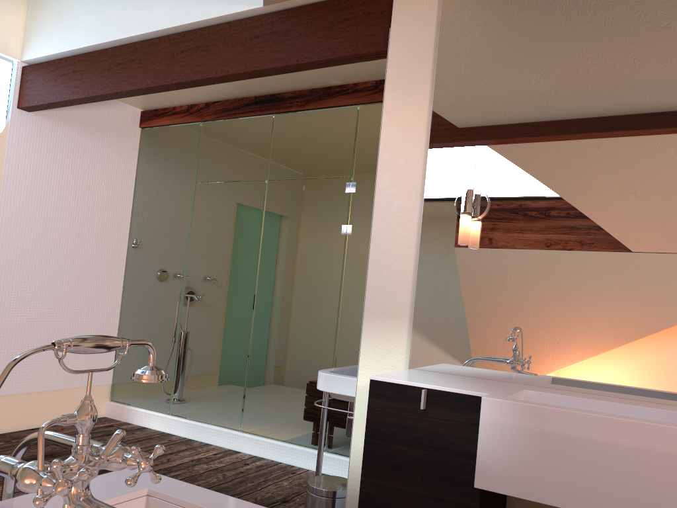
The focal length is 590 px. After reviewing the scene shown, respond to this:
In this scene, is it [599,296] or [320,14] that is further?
[320,14]

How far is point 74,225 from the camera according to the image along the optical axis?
435 centimetres

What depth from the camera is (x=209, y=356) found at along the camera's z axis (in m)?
4.25

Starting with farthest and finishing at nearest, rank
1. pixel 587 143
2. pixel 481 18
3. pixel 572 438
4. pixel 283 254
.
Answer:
pixel 283 254 > pixel 481 18 > pixel 587 143 > pixel 572 438

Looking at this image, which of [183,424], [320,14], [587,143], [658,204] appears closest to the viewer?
[658,204]

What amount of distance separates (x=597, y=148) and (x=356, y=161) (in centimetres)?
192

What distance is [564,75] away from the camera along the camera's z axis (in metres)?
2.16

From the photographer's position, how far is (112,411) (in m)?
4.69

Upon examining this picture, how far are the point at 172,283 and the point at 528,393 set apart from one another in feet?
10.4

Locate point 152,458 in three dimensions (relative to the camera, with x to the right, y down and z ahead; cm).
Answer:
(-33, 32, 103)

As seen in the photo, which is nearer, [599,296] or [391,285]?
[599,296]

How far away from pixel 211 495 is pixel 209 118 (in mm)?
3632

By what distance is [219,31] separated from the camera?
10.2ft

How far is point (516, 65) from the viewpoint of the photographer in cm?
225

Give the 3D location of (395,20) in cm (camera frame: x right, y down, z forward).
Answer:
(25, -113, 256)

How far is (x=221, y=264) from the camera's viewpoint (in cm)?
426

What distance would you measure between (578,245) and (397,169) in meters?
0.80

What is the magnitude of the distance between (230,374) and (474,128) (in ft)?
8.49

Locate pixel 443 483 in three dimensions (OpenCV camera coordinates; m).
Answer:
(0.34, 0.66, 1.88)

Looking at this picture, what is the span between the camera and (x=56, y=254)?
4239 millimetres

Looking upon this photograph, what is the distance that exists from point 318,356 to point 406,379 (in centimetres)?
183

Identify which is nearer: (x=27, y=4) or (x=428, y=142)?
(x=428, y=142)

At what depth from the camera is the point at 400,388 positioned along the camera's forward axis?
6.46ft
